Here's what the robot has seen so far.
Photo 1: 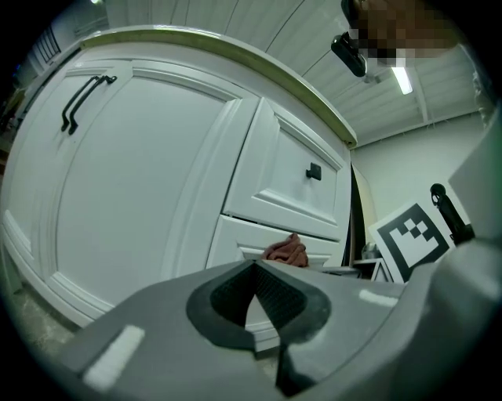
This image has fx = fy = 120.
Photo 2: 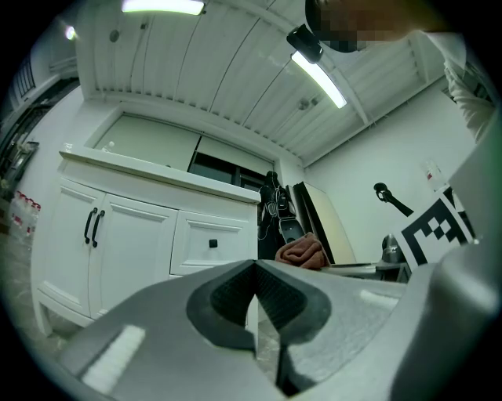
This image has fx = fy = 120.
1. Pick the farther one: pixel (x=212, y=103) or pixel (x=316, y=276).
Pixel (x=212, y=103)
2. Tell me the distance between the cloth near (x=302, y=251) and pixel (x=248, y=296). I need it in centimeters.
~9.3 centimetres
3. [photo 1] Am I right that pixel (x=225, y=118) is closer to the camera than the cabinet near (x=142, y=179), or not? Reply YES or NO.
NO
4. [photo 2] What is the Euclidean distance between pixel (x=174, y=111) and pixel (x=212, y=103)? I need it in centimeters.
~72.8 centimetres
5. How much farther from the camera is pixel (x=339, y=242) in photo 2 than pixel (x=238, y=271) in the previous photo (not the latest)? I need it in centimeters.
152.3 centimetres
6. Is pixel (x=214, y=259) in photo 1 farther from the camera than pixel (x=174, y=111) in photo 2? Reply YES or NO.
NO
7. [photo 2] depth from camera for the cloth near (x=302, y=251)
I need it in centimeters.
~14.7 centimetres
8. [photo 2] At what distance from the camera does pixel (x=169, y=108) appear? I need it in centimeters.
~154.1 centimetres
